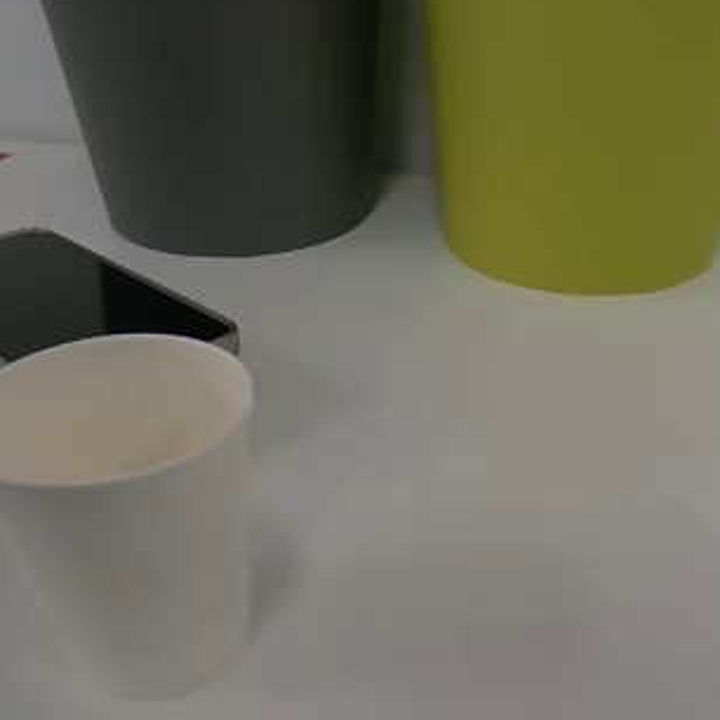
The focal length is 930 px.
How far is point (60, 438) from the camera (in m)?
0.26
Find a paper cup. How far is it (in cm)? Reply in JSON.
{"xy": [128, 490], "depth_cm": 20.7}
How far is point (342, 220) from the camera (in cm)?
53.4
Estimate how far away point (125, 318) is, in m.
0.36
